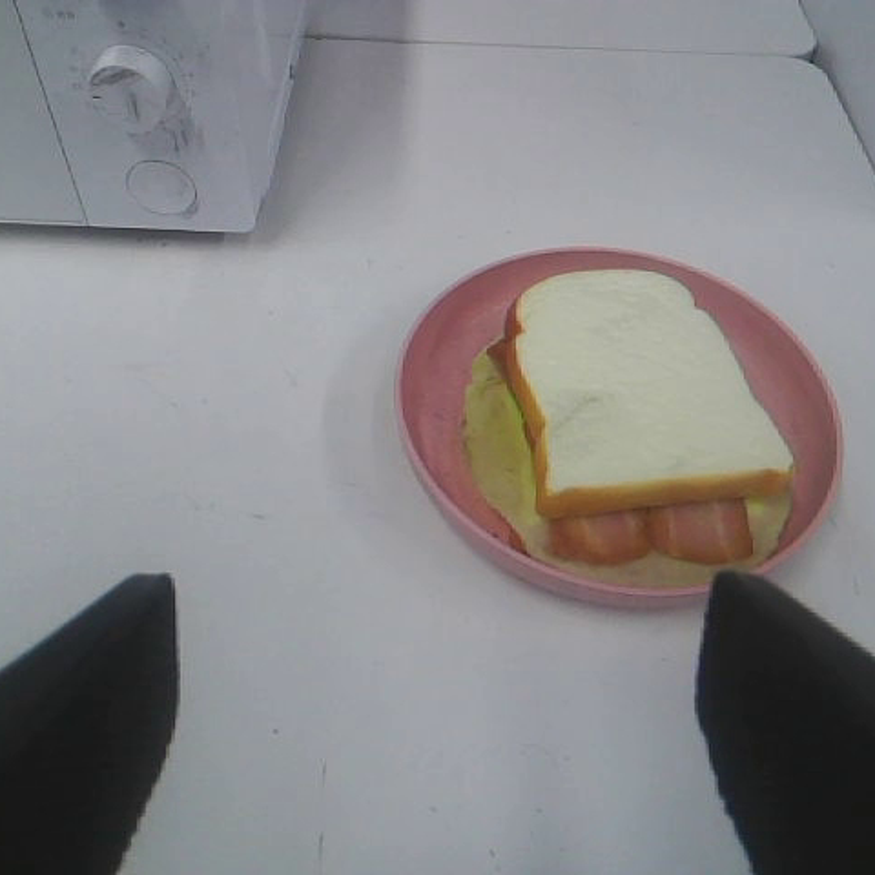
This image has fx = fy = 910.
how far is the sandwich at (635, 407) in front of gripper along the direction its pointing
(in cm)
26.5 centimetres ahead.

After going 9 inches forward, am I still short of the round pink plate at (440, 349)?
yes

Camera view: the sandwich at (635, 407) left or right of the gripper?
Right for the sandwich at (635, 407).

